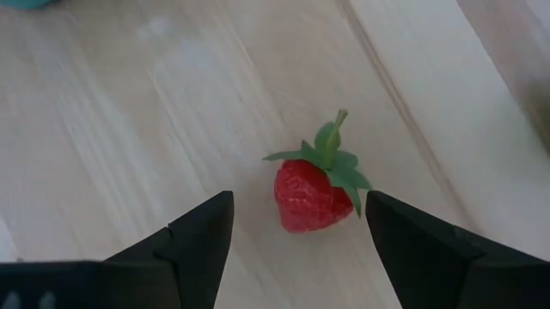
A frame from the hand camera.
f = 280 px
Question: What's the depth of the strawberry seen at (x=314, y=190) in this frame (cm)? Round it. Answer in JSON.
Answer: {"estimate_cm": 10}

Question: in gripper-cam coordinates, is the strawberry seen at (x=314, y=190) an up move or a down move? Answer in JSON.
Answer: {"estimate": "up"}

